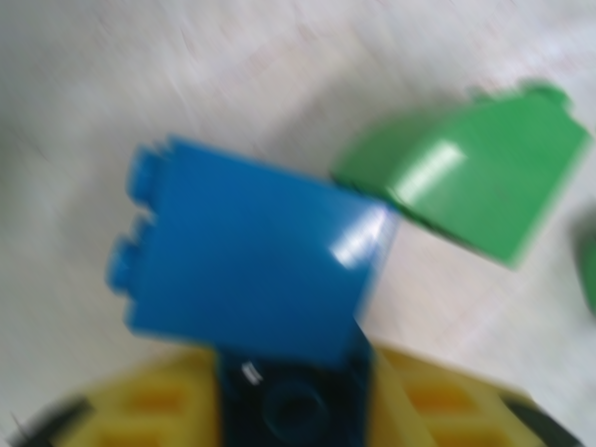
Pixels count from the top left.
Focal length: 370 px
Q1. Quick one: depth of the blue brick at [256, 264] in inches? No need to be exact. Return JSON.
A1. {"answer_in": 2}

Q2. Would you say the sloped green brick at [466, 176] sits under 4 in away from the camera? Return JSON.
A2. {"answer": true}

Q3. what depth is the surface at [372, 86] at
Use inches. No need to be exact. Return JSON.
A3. {"answer_in": 3}

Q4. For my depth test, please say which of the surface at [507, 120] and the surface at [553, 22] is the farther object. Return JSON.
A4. {"answer": "surface at [553, 22]"}

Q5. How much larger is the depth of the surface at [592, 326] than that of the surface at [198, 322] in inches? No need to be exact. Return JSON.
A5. {"answer_in": 2}

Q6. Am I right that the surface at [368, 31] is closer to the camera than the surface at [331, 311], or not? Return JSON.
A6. {"answer": false}

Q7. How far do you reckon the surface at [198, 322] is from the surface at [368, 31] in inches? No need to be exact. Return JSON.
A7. {"answer_in": 3}

